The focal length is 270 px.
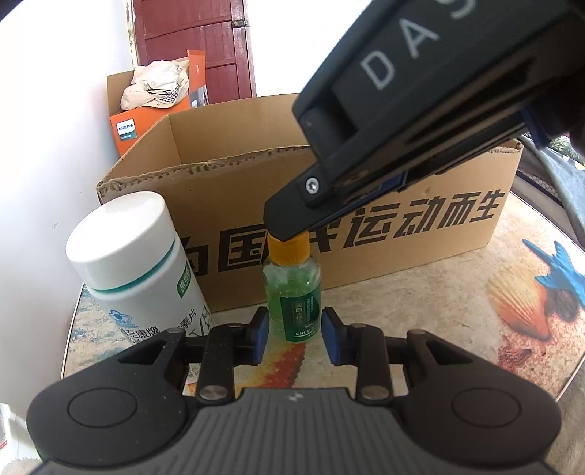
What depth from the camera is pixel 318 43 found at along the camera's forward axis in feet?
5.165

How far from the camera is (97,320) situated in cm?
18.5

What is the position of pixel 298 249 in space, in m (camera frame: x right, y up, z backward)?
(0.002, 0.000, -0.116)

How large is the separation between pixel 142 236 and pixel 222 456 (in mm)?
79

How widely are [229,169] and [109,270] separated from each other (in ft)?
0.237

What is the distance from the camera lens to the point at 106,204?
110 mm

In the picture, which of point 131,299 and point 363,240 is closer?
point 131,299

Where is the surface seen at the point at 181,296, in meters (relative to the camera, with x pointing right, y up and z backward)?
(-0.050, -0.021, -0.114)

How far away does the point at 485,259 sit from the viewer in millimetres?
216

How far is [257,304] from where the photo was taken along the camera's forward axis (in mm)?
194

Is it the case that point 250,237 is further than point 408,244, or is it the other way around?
point 408,244

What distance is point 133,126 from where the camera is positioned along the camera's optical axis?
1026mm

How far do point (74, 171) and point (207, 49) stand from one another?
1.292 m

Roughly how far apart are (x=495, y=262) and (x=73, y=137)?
4.381ft

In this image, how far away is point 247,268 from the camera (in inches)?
6.61

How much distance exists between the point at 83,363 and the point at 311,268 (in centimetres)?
19.2

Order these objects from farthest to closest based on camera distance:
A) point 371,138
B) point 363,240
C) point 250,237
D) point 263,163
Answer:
point 363,240, point 250,237, point 263,163, point 371,138

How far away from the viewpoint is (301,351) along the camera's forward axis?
0.165 m

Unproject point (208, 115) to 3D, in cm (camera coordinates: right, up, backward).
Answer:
(-10.3, 16.1, -28.7)

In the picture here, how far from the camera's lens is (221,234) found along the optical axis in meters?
0.147

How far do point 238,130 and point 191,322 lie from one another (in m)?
0.260

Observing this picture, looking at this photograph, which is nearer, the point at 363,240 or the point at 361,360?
the point at 361,360

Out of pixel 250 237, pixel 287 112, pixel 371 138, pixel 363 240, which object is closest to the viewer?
pixel 371 138
